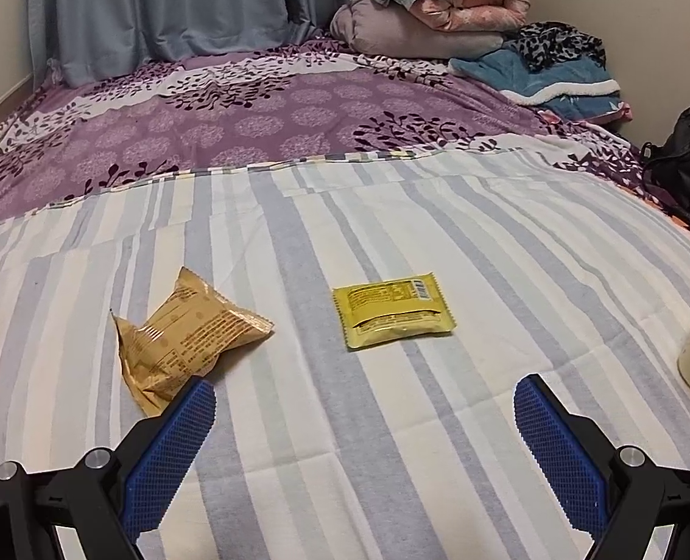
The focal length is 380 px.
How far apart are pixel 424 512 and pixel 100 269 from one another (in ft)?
1.11

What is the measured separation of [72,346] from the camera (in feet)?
0.78

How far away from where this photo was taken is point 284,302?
0.28m

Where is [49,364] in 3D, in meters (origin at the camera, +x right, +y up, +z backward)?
(-0.235, -0.067, -0.223)

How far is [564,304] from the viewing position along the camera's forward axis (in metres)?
0.28

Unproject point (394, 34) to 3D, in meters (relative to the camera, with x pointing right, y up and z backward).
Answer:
(0.155, 0.813, -1.042)

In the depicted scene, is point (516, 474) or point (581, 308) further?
point (581, 308)

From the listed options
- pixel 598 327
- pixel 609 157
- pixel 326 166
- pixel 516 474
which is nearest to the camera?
pixel 516 474

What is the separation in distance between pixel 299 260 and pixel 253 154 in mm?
363

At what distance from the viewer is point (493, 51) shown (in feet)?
3.52

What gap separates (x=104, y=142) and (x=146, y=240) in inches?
19.07

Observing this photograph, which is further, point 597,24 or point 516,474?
point 597,24

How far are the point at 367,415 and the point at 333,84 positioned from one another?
0.89 m

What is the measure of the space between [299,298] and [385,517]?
16.8cm

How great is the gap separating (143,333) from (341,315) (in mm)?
135

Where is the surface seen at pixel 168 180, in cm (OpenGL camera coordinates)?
(-27.3, 15.2, -52.1)

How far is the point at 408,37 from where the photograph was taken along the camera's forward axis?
1047 millimetres

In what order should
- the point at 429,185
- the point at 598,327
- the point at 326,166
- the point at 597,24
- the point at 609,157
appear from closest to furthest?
1. the point at 598,327
2. the point at 429,185
3. the point at 326,166
4. the point at 609,157
5. the point at 597,24

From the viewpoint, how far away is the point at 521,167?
631 millimetres

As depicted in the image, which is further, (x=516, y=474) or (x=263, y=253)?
(x=263, y=253)

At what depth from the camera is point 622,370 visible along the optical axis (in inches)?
9.06

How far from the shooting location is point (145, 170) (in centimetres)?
55.5

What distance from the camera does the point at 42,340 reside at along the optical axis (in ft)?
0.78
